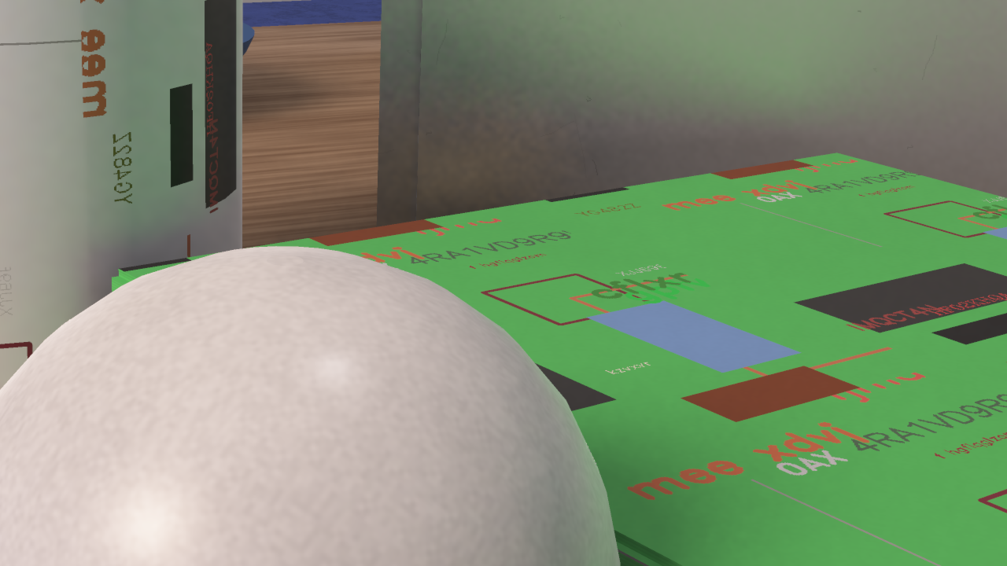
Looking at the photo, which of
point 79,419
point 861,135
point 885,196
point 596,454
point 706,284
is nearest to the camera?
point 79,419

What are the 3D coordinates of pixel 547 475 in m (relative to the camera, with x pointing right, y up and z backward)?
(0.003, -0.015, -0.142)

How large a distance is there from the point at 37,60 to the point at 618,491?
100 mm

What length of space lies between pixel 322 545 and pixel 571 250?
0.427 feet

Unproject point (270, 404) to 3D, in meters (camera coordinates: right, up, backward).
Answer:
(-0.017, -0.009, -0.134)

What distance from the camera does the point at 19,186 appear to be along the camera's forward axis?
235 mm

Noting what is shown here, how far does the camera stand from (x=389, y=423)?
135mm

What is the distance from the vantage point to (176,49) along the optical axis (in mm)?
246

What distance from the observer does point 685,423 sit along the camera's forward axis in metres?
0.195

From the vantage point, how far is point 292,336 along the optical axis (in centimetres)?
13.8

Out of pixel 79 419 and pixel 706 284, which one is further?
pixel 706 284

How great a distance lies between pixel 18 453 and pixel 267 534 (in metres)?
0.022

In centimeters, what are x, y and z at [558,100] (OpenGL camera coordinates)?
(1.0, 3.3, -33.3)

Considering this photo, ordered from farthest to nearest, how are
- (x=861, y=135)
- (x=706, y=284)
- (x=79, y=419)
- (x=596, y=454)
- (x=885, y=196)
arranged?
(x=861, y=135) → (x=885, y=196) → (x=706, y=284) → (x=596, y=454) → (x=79, y=419)

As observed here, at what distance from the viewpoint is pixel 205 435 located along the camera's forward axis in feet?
0.434

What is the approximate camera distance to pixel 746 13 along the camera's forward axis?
1.085 ft

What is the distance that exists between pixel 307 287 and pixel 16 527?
0.092ft

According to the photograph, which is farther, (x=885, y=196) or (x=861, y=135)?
(x=861, y=135)

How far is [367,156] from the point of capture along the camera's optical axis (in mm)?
432

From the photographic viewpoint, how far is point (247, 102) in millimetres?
485

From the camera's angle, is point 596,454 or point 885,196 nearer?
point 596,454

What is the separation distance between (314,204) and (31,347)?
0.150m
